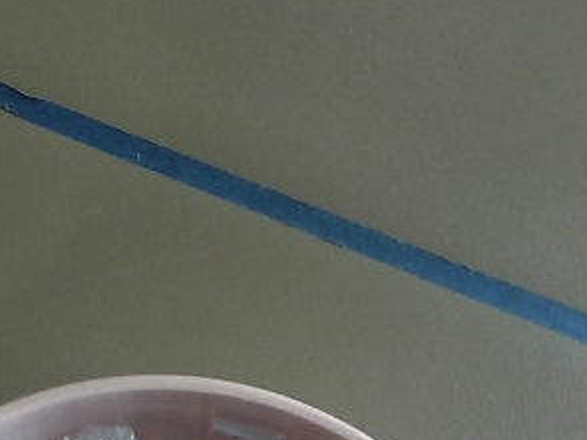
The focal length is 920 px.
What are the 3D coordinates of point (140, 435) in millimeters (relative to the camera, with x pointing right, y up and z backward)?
(-43, -61, -255)

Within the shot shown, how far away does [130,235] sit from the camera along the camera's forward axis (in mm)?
329

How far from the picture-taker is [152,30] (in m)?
0.34

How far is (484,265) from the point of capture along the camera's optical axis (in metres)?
0.34

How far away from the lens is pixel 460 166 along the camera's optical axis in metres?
0.35

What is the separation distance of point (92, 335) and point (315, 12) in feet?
0.48

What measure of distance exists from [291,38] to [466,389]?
0.14 metres

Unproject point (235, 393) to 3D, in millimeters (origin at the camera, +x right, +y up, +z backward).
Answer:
(-14, -43, -226)

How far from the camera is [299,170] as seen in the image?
34.1 cm

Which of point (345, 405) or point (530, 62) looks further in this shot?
point (530, 62)

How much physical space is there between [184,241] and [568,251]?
0.458ft

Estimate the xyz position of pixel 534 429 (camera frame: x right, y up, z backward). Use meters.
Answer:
(0.085, -0.074, -0.333)

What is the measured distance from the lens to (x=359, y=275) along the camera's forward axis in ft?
1.10

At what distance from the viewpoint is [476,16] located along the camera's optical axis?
0.36 metres

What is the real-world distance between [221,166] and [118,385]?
0.427ft

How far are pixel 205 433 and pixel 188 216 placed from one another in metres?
0.10

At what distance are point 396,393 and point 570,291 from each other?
7.4cm

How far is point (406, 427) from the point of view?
1.076 feet

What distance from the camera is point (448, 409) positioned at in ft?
1.09

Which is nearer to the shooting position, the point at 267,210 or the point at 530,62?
the point at 267,210

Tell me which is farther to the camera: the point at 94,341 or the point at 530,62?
the point at 530,62
